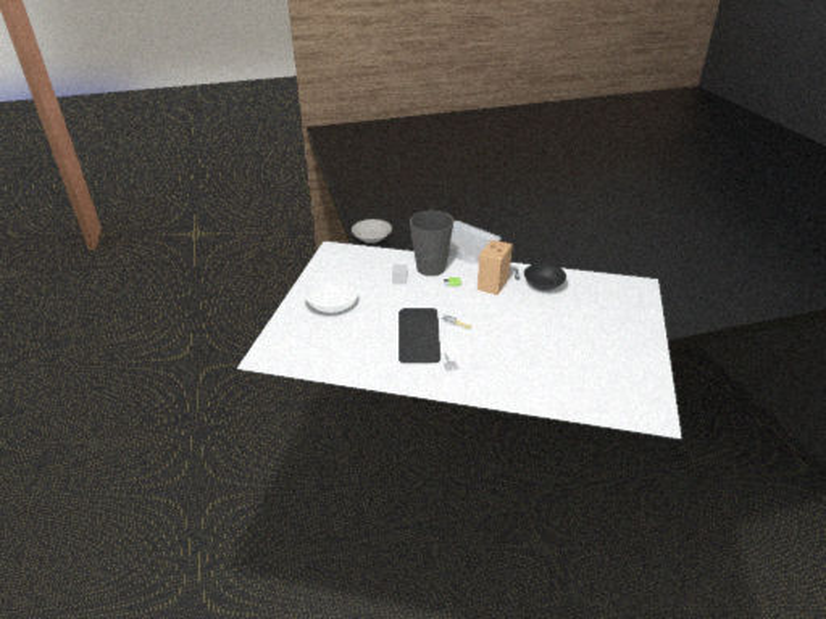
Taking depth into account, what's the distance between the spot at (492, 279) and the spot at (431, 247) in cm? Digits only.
12.8

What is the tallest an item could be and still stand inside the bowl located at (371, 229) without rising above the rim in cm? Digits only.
1.7

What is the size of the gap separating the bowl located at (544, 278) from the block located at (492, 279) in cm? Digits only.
2.7

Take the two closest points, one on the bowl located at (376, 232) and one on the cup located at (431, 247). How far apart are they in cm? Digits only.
9.9

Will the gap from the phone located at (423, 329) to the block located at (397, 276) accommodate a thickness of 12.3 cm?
no

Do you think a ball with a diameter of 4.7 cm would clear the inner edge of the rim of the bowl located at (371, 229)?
yes

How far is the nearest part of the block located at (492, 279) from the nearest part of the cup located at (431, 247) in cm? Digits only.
7.0

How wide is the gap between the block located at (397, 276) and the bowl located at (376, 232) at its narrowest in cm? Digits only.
11.5

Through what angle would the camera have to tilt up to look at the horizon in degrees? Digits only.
37

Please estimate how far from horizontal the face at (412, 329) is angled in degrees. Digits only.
0

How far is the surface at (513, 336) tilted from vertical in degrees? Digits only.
90

